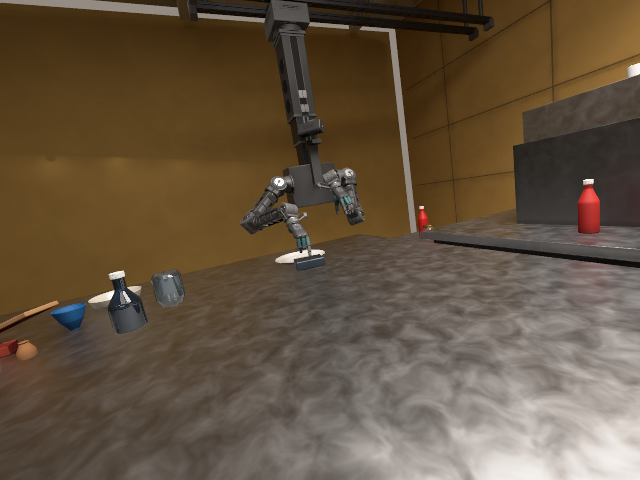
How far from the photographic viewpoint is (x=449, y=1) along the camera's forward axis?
277.1cm

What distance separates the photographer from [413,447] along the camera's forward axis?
327 millimetres

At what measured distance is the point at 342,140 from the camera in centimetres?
348.7

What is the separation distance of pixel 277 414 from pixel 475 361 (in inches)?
12.92

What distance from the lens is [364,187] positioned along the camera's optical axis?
3662 mm

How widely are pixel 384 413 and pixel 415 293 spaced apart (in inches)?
17.30

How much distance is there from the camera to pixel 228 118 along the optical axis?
2966mm

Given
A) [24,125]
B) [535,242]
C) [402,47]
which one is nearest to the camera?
[535,242]

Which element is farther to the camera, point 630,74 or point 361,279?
point 630,74

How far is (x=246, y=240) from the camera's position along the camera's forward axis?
3143mm

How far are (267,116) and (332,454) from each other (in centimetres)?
328.9

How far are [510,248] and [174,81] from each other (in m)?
3.18

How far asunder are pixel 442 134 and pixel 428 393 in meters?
3.35

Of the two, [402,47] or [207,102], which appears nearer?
[207,102]

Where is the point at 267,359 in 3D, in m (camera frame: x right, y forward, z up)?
(-0.107, 0.564, -0.243)

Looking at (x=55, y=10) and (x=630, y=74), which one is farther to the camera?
(x=55, y=10)

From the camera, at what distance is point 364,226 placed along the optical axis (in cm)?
371.1

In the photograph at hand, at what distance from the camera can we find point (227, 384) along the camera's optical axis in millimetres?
504

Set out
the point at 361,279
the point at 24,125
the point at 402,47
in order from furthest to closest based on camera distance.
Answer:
the point at 402,47, the point at 24,125, the point at 361,279

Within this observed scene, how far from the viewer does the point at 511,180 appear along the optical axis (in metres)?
2.58

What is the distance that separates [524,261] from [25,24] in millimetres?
3898

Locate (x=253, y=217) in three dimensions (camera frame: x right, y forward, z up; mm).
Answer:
(-359, 1500, 122)

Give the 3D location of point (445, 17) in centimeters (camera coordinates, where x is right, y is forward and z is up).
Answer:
(94.3, 208.7, 167.2)
